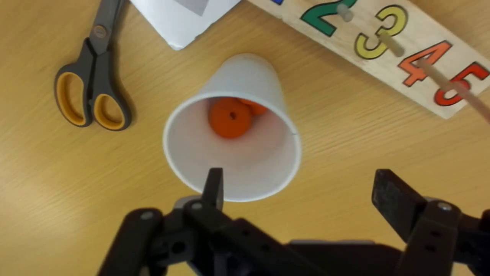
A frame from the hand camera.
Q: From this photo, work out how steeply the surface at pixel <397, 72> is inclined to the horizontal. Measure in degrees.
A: 5 degrees
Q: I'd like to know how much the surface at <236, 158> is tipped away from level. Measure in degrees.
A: 89 degrees
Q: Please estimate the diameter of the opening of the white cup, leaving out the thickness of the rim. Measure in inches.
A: 3 inches
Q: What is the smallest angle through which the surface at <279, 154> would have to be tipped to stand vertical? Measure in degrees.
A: 6 degrees
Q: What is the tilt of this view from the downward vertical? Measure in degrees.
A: 36 degrees
